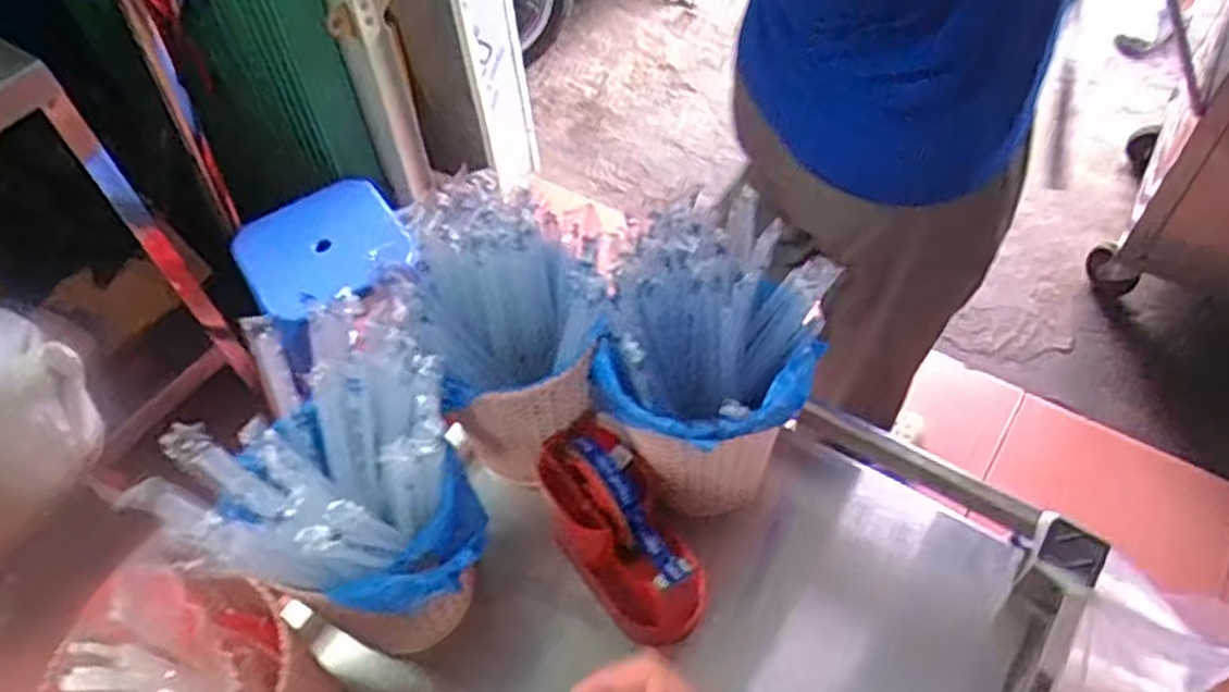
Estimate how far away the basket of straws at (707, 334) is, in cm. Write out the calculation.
Endpoints: (730, 193), (728, 513)
Physical size ≈ 21.9 cm
Size in the image = √((730 - 728)² + (513 - 193)²) = 320 px
Focal length ≈ 860 px
Distance = focal length × physical size / size in the image = 860 × 21.9 / 320 = 58.9 cm
